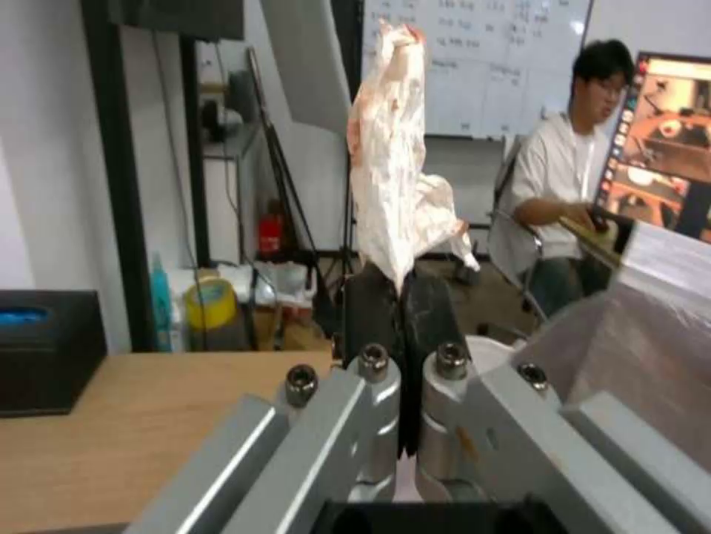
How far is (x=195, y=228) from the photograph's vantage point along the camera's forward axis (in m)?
1.273

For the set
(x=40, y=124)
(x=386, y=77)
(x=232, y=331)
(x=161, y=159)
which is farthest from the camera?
(x=161, y=159)

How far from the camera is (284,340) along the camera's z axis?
1.833m

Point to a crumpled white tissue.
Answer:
(399, 169)

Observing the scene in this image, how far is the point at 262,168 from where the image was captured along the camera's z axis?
2681 millimetres

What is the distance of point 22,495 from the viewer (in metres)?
0.425

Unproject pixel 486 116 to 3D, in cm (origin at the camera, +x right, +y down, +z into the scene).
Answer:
(95.7, -82.1, 263.9)

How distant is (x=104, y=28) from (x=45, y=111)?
0.147 meters

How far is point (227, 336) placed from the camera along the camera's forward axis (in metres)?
0.930

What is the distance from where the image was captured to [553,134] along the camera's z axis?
67.58 inches

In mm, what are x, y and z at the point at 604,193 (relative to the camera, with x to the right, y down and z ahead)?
(766, -164, 1096)

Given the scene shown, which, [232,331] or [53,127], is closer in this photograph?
[53,127]

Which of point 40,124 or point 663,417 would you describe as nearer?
point 663,417

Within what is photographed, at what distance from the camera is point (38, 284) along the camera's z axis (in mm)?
594

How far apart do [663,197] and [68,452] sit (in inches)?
55.42

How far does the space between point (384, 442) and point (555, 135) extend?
1.947 m

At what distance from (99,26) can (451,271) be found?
106.30 inches

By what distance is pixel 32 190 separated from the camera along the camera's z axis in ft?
1.896
